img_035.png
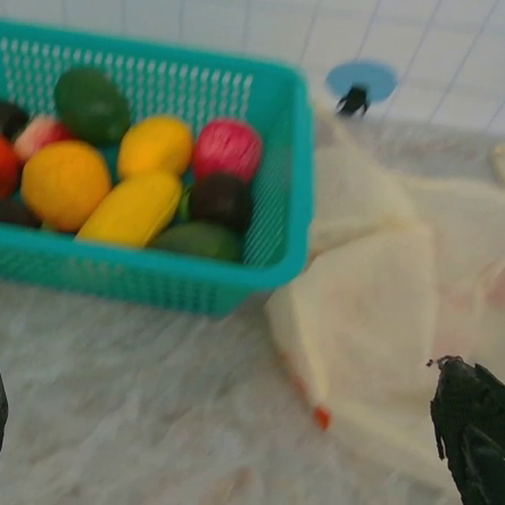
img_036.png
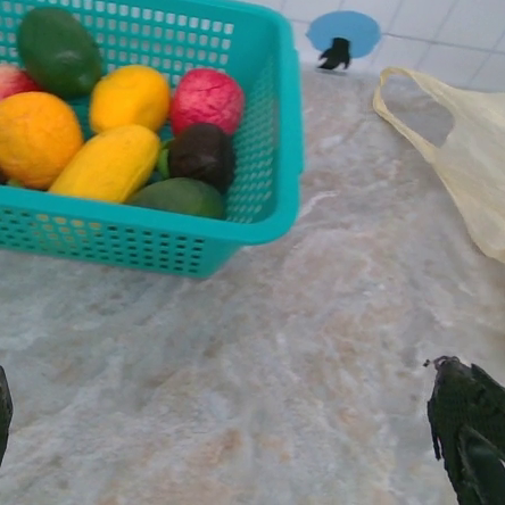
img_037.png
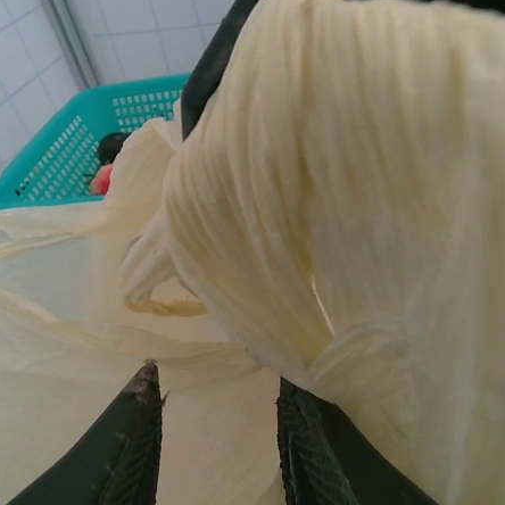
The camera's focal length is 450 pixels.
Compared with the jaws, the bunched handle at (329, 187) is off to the right.
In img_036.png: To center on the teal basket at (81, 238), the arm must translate left.
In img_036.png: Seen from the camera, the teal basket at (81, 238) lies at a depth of 29.3 centimetres.
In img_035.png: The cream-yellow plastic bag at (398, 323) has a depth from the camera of 36.8 centimetres.
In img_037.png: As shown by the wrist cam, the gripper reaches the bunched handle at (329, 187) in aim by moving up.
